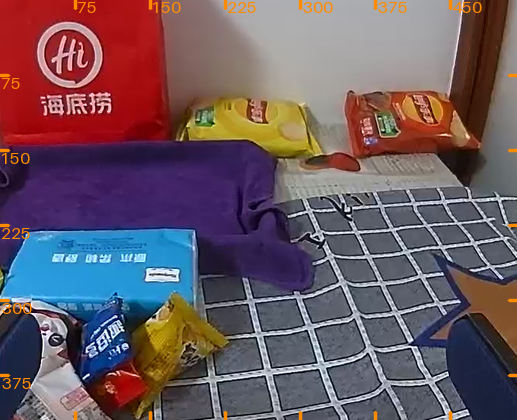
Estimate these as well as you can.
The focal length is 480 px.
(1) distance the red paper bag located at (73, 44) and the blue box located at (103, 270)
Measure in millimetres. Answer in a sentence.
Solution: A straight line from the red paper bag located at (73, 44) to the blue box located at (103, 270) would be 304mm long.
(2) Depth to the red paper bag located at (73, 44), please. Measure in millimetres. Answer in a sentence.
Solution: In this image, the depth of the red paper bag located at (73, 44) is roughly 511mm.
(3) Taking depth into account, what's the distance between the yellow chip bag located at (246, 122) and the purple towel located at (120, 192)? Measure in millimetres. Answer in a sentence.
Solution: Measured point to point, the yellow chip bag located at (246, 122) and the purple towel located at (120, 192) are 193mm apart.
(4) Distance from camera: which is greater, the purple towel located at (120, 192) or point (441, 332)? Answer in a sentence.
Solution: As for the purple towel located at (120, 192) and point (441, 332), the farther away is the purple towel located at (120, 192).
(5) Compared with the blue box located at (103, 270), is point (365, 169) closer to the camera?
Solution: no
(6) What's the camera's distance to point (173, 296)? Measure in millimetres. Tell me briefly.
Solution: Point (173, 296) appears at a camera distance of 324mm.
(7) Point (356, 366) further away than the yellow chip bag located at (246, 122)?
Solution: no
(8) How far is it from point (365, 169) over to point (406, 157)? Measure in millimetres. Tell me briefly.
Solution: distance from point (365, 169) to point (406, 157) is roughly 81mm
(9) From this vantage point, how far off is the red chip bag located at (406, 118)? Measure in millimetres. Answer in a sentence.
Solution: In camera coordinates, the red chip bag located at (406, 118) has a depth of 658mm.
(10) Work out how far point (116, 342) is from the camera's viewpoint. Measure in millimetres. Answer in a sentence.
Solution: Relative to the camera, point (116, 342) sits at a depth of 298mm.
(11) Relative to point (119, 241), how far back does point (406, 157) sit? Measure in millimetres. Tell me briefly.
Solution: The front-to-back separation from point (119, 241) back to point (406, 157) is 269mm.
